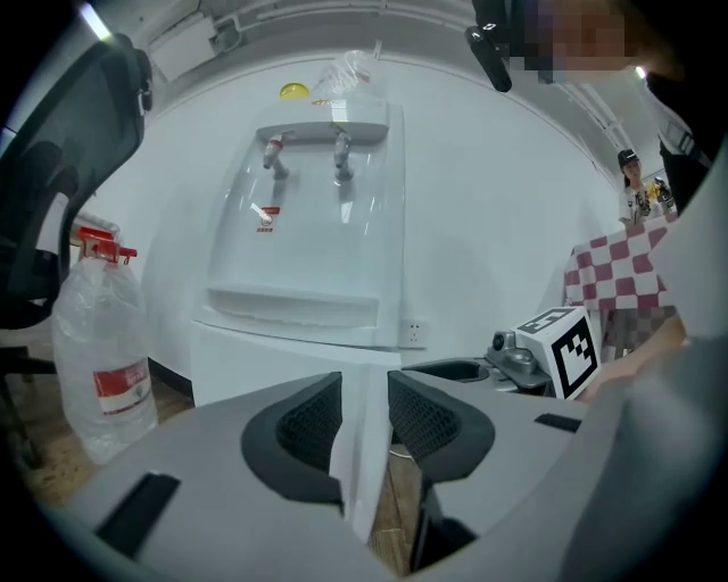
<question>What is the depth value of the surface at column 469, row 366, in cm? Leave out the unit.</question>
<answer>16</answer>
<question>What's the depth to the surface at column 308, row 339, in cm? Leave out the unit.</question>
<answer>19</answer>
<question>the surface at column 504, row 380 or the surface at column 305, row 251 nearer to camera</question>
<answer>surface at column 504, row 380</answer>
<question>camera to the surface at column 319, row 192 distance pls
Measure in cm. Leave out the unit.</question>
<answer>24</answer>
